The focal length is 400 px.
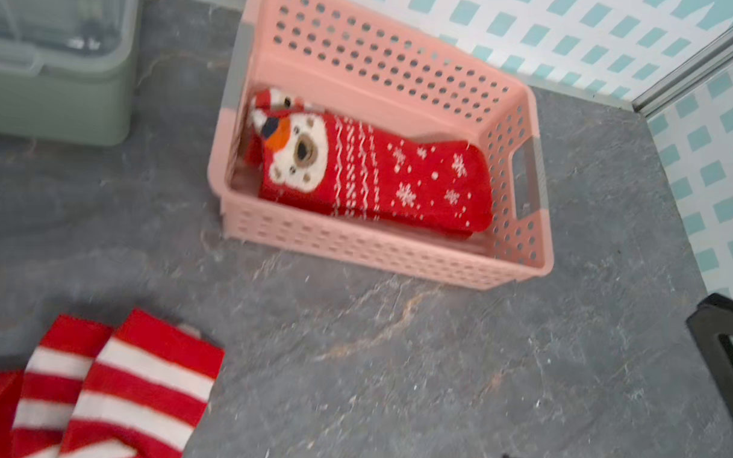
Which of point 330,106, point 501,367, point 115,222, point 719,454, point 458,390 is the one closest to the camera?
point 115,222

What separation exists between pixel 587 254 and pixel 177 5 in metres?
0.530

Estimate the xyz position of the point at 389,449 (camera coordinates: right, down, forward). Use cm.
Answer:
(2.0, 17.4, 32.6)

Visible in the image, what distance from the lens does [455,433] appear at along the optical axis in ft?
1.157

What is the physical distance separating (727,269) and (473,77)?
51.6cm

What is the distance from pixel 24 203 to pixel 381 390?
30.1cm

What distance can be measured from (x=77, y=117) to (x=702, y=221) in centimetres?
82.4

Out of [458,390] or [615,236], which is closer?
[458,390]

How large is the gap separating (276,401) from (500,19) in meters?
0.519

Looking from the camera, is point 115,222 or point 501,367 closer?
point 115,222

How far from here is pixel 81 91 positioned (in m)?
0.255

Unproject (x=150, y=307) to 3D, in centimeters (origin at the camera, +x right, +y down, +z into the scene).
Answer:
(-16.1, 5.6, 30.3)

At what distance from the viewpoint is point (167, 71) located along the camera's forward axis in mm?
381

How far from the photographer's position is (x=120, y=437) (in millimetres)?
249

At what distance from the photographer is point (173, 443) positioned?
10.53 inches

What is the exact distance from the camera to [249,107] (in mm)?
367

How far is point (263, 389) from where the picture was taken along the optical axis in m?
0.309

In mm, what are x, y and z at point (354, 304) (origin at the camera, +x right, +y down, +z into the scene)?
(-10, 65, 364)

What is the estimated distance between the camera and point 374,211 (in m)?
0.375

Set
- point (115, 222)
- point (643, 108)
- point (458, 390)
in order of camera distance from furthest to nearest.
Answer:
point (643, 108)
point (458, 390)
point (115, 222)

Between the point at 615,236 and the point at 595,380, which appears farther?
the point at 615,236

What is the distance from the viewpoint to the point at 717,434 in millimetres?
483

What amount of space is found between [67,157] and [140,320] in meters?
0.144
